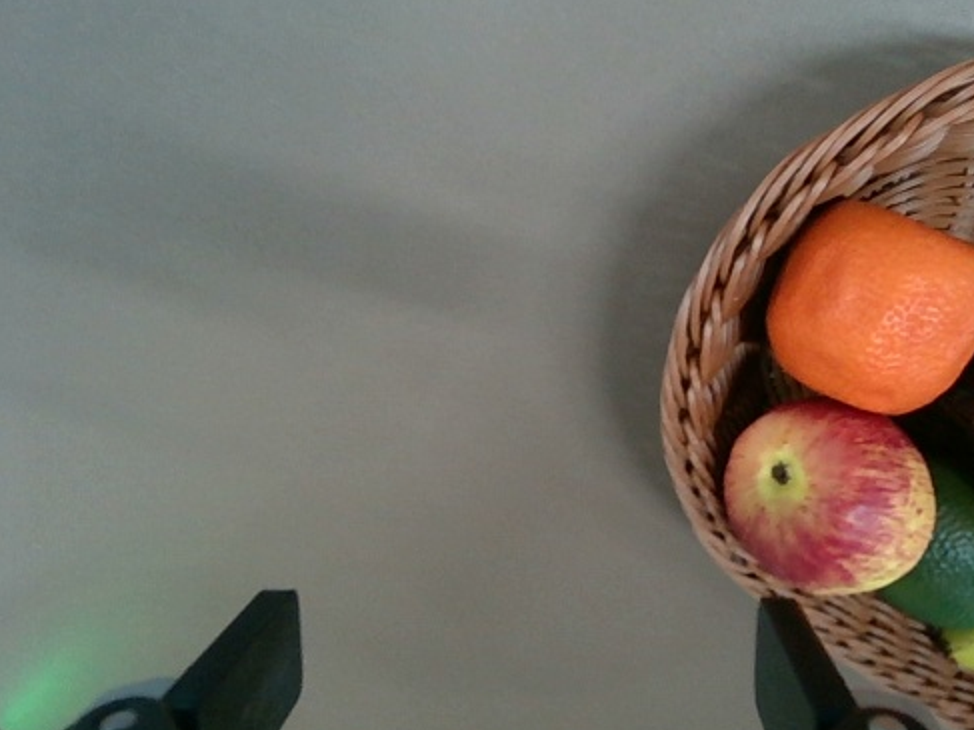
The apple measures 7.2 centimeters across.
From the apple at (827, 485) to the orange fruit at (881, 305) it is 6.1 centimeters.
